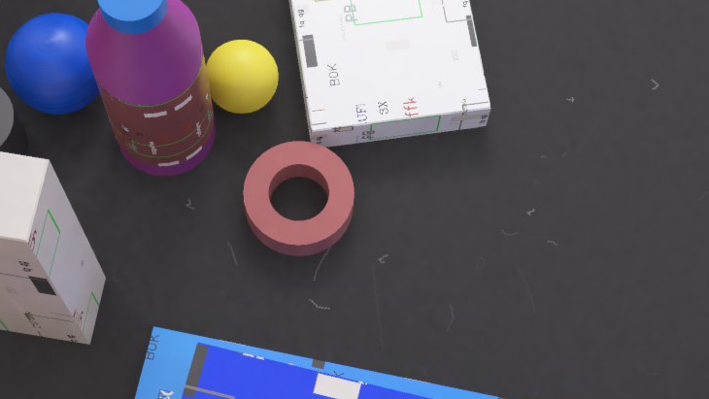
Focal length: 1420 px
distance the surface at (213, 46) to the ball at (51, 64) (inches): 3.9
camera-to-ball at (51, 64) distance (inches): 29.0
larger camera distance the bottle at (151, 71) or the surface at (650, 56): surface at (650, 56)
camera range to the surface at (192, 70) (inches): 26.6
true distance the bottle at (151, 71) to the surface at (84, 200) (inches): 5.2
